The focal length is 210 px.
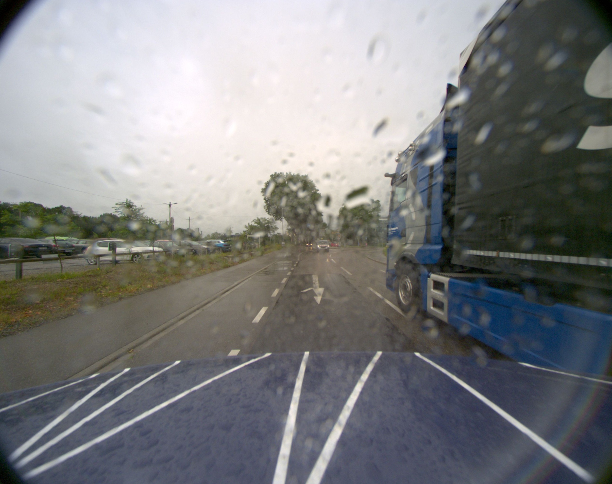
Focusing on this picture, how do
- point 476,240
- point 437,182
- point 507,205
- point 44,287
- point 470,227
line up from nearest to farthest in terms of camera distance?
1. point 507,205
2. point 470,227
3. point 476,240
4. point 437,182
5. point 44,287

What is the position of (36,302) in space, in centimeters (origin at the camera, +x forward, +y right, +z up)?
(475, -599, -127)

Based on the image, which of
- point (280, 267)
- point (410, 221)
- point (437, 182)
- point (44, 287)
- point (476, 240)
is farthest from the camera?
point (280, 267)

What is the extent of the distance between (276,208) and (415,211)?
232 feet

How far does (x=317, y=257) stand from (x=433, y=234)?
54.1 feet

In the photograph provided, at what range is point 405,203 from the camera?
4680mm

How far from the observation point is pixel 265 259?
1929cm

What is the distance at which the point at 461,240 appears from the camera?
2850mm

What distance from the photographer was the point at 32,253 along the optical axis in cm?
1520

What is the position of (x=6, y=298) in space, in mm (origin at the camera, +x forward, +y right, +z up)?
(4506, -6294, -1123)

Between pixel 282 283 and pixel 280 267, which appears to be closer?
pixel 282 283

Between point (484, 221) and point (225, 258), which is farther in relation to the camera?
point (225, 258)

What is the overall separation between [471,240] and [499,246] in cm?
44

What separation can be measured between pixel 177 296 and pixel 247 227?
37225 millimetres

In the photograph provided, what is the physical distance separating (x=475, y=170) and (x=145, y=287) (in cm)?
893

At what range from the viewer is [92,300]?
550 cm

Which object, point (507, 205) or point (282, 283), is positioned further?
point (282, 283)

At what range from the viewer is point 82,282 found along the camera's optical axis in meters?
6.35

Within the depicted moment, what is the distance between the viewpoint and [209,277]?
9706 mm

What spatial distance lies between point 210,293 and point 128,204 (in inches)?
236

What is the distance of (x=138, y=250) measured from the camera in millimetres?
12357

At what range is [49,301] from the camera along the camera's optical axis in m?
4.85

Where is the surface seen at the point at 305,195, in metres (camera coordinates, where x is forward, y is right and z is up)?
(67.51, -0.64, 15.29)
